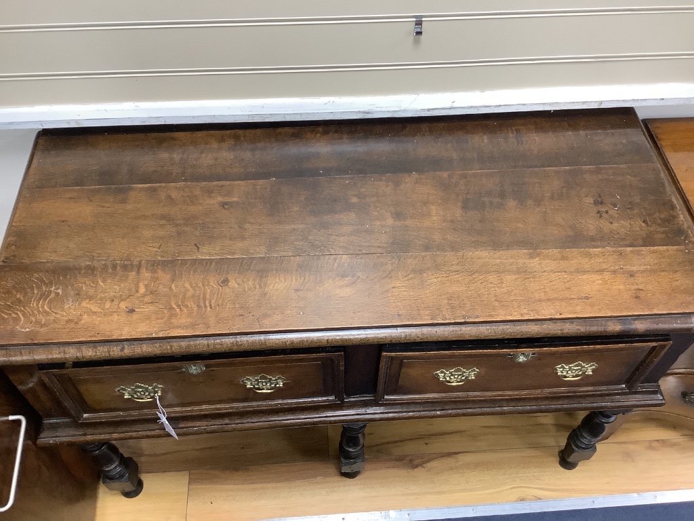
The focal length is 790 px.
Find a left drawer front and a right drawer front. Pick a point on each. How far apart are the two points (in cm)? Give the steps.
Left drawer front: pixel (198, 386), depth ≈ 151.4 cm
Right drawer front: pixel (514, 371), depth ≈ 154.4 cm
Difference across the image ≈ 60.9 cm
Depth difference = 154.4 − 151.4 = 3.0 cm
Straight-line distance = √(difference across the image² + depth difference²) = √(60.9² + 3.0²) = 61.0 cm
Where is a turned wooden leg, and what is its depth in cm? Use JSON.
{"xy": [586, 437], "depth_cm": 189.6}
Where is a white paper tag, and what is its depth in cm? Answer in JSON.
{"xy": [165, 420], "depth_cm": 155.9}
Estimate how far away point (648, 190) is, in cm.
157.0
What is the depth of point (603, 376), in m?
1.587
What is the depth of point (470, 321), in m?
1.389
